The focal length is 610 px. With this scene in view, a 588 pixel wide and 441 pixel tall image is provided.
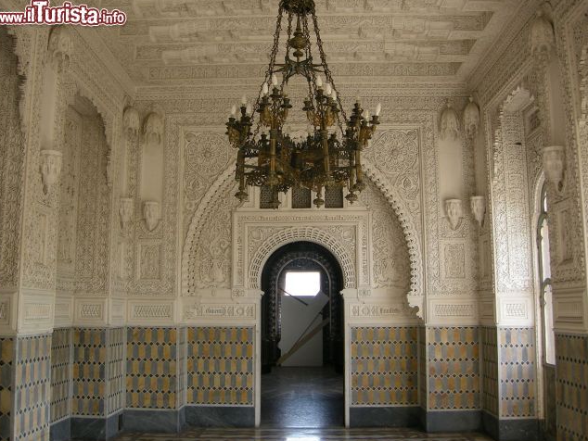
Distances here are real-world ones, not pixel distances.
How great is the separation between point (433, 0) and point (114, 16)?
2690 millimetres

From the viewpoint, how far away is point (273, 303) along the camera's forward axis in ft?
40.2

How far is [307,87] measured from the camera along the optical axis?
661 centimetres

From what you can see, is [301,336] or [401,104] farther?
[301,336]

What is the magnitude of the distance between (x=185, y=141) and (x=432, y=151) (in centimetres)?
272

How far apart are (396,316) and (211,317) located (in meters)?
2.03

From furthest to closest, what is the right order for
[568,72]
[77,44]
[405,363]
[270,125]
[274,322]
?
1. [274,322]
2. [405,363]
3. [77,44]
4. [568,72]
5. [270,125]

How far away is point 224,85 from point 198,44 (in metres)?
0.72

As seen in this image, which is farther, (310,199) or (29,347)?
(310,199)

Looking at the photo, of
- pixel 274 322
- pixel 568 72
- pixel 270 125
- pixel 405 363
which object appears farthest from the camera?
pixel 274 322

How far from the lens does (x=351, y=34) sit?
578cm

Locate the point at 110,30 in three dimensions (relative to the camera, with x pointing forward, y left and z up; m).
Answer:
(5.55, 1.66, 1.73)

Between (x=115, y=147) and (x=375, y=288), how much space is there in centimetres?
317

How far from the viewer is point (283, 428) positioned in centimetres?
652

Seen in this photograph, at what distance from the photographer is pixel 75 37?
17.1ft

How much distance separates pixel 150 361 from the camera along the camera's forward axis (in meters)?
6.44

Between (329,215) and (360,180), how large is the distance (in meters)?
3.25

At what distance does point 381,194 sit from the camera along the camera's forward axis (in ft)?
22.5

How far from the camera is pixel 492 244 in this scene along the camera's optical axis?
6.02 meters

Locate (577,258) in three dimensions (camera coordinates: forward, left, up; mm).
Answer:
(4161, -1933, -263)

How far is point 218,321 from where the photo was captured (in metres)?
6.73

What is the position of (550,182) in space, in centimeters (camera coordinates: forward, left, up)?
(447, -188, 28)

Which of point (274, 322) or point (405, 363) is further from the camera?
point (274, 322)
